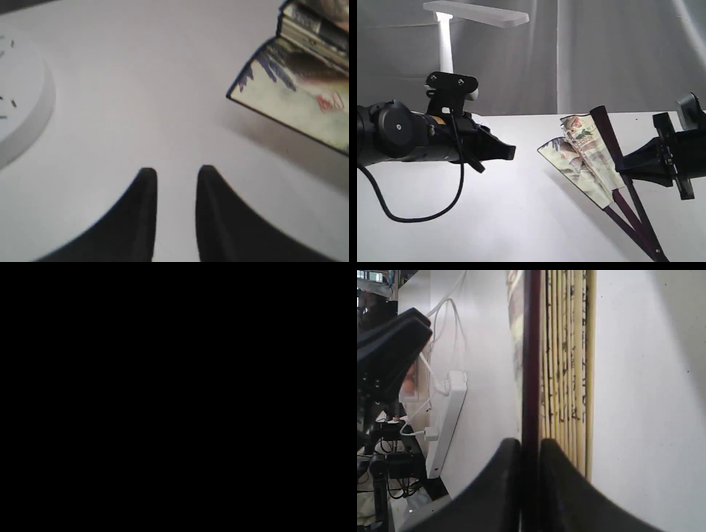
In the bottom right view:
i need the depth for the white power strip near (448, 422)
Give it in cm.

74.5 cm.

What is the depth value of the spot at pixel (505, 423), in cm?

49.1 cm.

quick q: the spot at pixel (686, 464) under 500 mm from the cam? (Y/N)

Y.

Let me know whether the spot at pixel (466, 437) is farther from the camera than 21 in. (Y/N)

Y.

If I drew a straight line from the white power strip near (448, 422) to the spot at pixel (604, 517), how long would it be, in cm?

70.6 cm.

